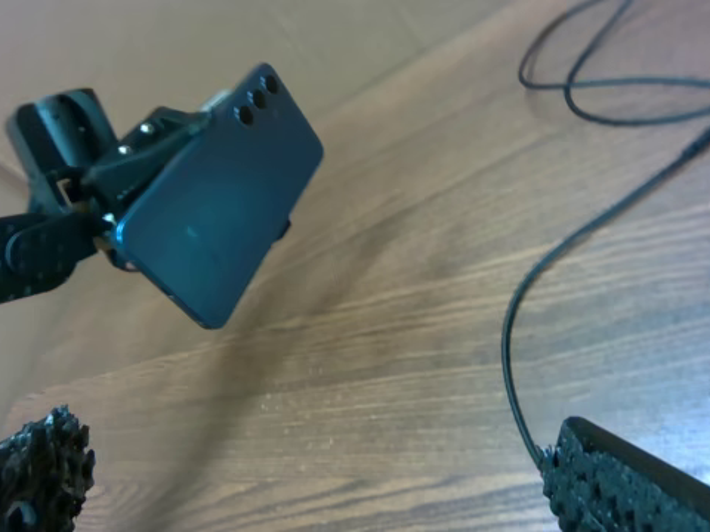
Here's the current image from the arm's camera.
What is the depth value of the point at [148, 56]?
around 27.4 inches
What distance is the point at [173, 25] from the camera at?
around 25.7 inches
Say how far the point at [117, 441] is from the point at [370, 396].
around 15.0 inches
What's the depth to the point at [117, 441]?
around 22.8 inches
